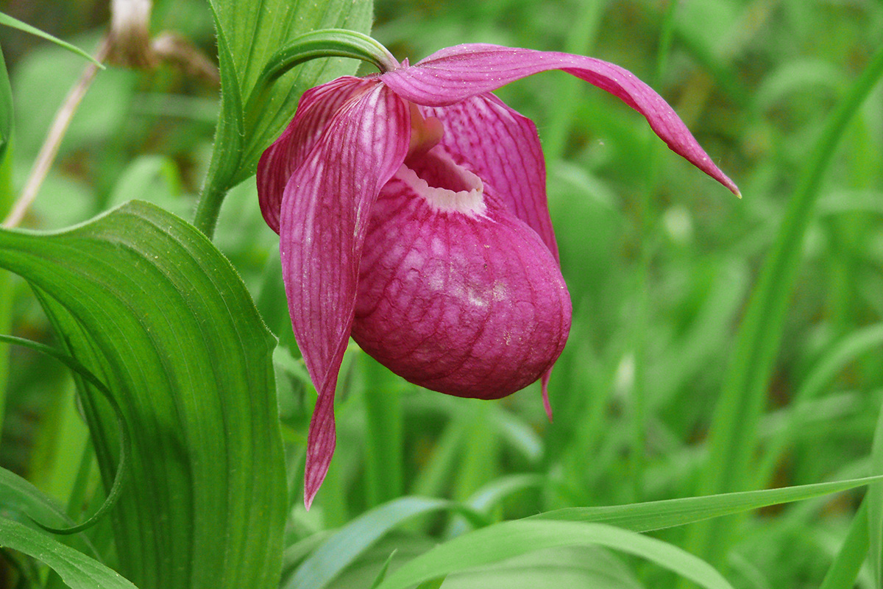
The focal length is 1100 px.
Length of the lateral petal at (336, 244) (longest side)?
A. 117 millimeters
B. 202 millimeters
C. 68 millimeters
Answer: C
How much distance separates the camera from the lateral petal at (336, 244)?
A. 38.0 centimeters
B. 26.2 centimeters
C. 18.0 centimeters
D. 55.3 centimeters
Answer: C
